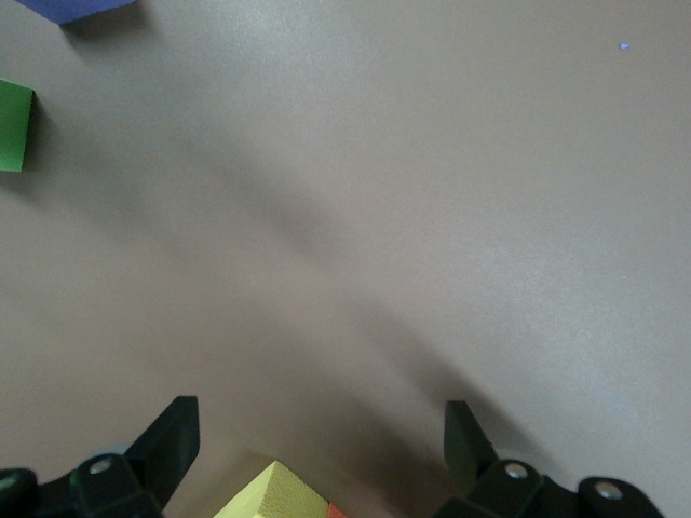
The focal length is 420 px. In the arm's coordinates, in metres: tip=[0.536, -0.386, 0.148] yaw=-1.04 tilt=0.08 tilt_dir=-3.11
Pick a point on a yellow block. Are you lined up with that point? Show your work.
Yellow block: pixel (276, 495)
Where the gripper would land: (343, 314)
Error right in the picture: about -0.052 m
Error up in the picture: about -0.134 m
Picture right, in the arm's axes = (cos(yaw), sin(yaw)) = (cos(-1.04), sin(-1.04)) = (0.506, -0.862)
Picture up, in the arm's axes = (-sin(yaw), cos(yaw)) = (0.862, 0.506)
Move = error right * picture right + error up * picture up = -0.052 * (0.506, -0.862) + (-0.134) * (0.862, 0.506) = (-0.142, -0.023) m
Target = tip + move = (0.536, -0.386) + (-0.142, -0.023) = (0.394, -0.409) m
Length of the move = sqrt((-0.142)^2 + (-0.023)^2) = 0.144 m
Lined up (within 0.02 m)? 0.144 >= 0.02, so no
